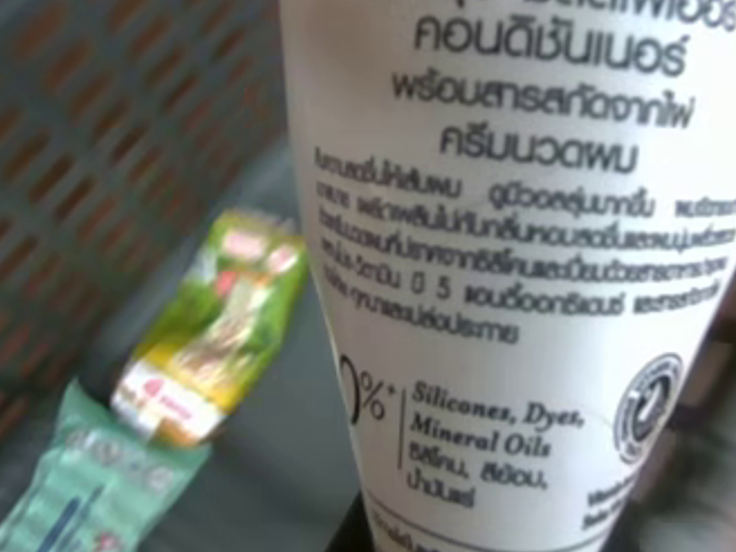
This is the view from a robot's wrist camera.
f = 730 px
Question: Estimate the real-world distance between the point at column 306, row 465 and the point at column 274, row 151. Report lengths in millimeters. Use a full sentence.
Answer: Going straight from the point at column 306, row 465 to the point at column 274, row 151 covers 196 millimeters.

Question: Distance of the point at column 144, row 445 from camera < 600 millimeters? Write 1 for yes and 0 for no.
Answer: 1

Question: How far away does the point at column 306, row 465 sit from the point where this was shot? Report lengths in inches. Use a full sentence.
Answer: The camera is separated from the point at column 306, row 465 by 17.1 inches.

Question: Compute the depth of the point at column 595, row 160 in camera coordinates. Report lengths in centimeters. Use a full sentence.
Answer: The estimated depth of the point at column 595, row 160 from the camera is 4.8 centimeters.

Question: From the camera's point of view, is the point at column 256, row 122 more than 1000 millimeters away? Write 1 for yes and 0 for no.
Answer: 0

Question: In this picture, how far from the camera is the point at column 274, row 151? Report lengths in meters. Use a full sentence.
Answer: In camera coordinates, the point at column 274, row 151 has a depth of 0.477 meters.

